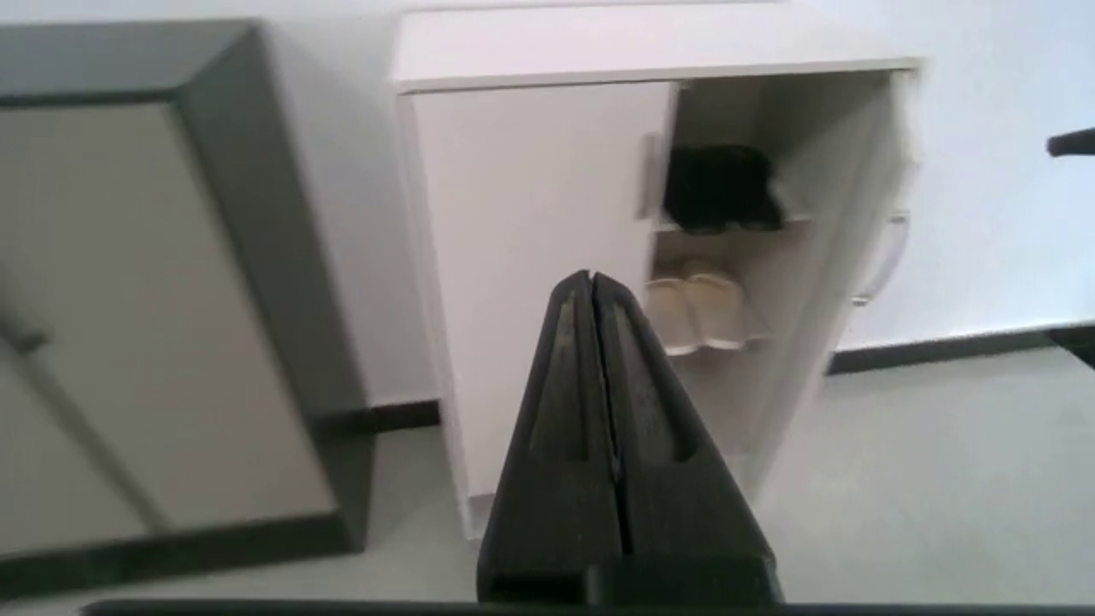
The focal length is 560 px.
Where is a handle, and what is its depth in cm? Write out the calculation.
Pixel: (652, 171)
Edges: (649, 218), (653, 133)
Apparent size = sqrt((653 - 649)^2 + (218 - 133)^2) = 85 px
Actual size: about 8.5 cm
Depth = focal length * actual size / apparent size = 560 * 8.5 / 85 = 56.0 cm
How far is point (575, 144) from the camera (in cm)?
50.6
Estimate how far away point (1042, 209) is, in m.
1.025
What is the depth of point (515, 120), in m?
0.483
